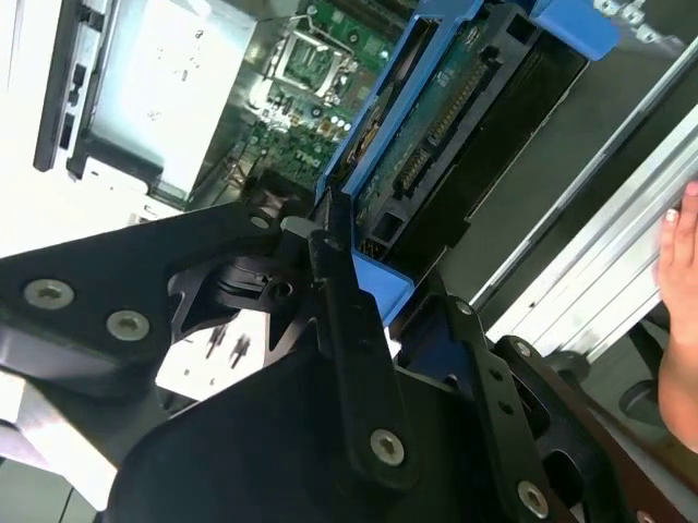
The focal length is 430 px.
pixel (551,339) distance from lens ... 586 millimeters
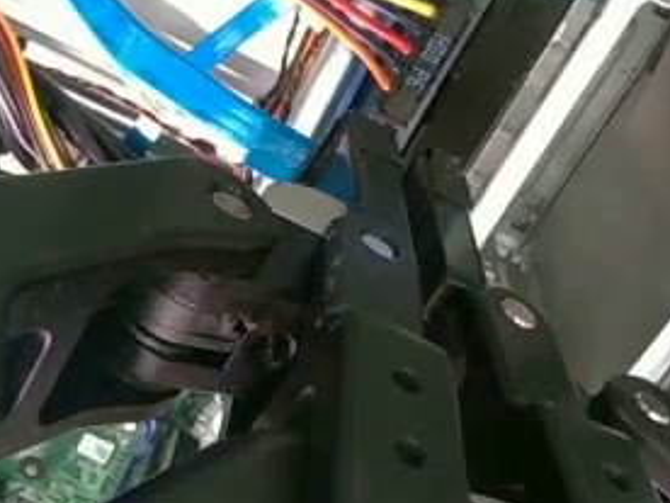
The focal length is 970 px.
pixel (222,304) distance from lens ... 113 millimeters
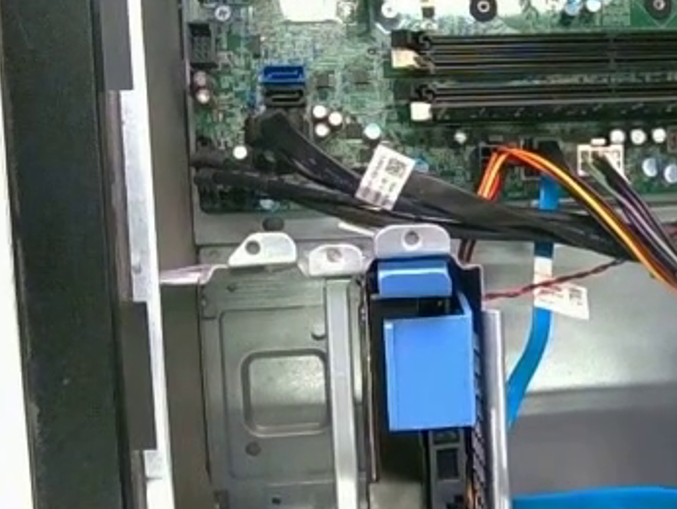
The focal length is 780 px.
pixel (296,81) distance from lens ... 315 millimeters
